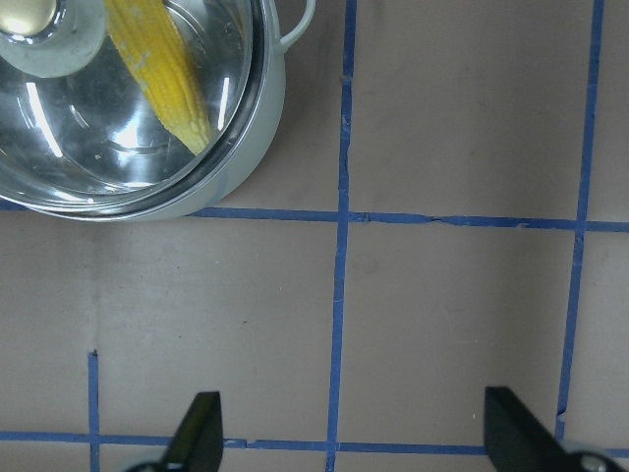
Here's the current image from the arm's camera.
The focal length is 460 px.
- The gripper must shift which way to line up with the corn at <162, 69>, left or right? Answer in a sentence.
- To reach the corn at <162, 69>, the hand has to go left.
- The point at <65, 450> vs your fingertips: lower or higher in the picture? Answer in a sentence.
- The point at <65, 450> is lower in the picture.
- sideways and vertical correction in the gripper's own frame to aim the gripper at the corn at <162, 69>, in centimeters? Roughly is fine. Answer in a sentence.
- Move the gripper 13 cm to the left and 16 cm up.
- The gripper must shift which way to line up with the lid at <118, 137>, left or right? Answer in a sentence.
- To reach the lid at <118, 137>, the hand has to go left.
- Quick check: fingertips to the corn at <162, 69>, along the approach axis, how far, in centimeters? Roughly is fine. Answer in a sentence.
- The gripper's remaining advance to be level with the corn at <162, 69> is 20 cm.
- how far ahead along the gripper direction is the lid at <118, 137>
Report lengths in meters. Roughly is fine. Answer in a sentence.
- The approach depth from the fingertips to the lid at <118, 137> is about 0.25 m.
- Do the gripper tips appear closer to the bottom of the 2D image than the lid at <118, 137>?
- Yes.
